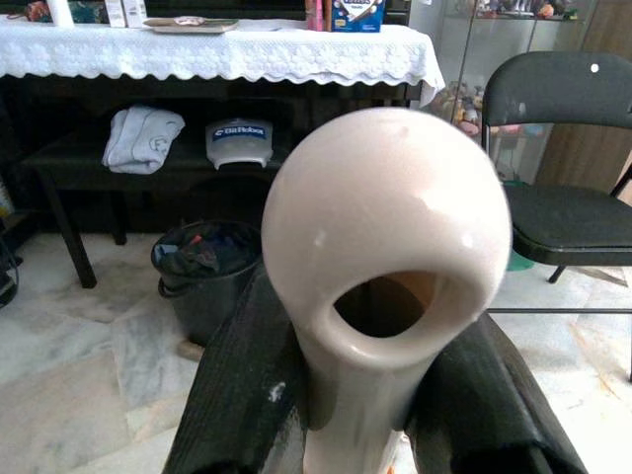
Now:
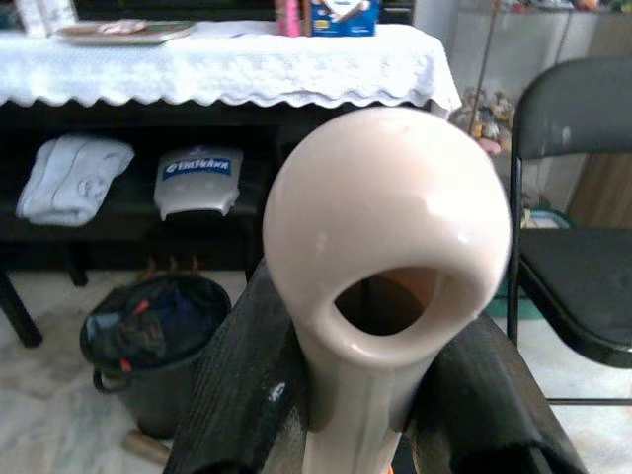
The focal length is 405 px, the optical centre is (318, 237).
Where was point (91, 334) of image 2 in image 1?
[158, 256]
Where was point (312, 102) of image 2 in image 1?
[333, 81]
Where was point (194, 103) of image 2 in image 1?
[244, 79]
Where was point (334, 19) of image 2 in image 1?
[350, 19]
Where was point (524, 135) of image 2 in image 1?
[491, 108]
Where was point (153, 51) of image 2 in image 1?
[215, 39]
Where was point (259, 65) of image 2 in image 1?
[294, 52]
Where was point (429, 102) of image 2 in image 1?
[420, 82]
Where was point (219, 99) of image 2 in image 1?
[262, 77]
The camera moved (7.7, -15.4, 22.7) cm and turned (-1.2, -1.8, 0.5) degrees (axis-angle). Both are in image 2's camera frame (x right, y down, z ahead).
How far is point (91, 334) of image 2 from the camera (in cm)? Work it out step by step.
Same point in image 1: (158, 256)
Lens distortion: small
Corrected for the turn = (158, 256) rotated by (1.2, 1.8, -0.5) degrees = (173, 249)
Parallax in y = 249 - 334 = -85 px
Pixels from centre = 249 - 237 = 12 px
Depth = (focal length × move down - pixels from centre × move ahead) / parallax = (405 × (-15.4) - 12 × 22.7) / (-85) = (-6237 - 272.4) / (-85) = -6509.4 / (-85) = 76.6 cm
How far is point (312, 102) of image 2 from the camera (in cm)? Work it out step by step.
Same point in image 1: (333, 81)
Lens distortion: small
Corrected for the turn = (333, 81) rotated by (1.2, 1.8, -0.5) degrees = (345, 71)
Parallax in x = 345 - 312 = 33 px
Pixels from centre = 345 - 318 = 27 px
Depth = (focal length × move right - pixels from centre × move ahead) / parallax = (405 × 7.7 - 27 × 22.7) / 33 = (3118.5 - 612.9) / 33 = 2505.6 / 33 = 75.9 cm
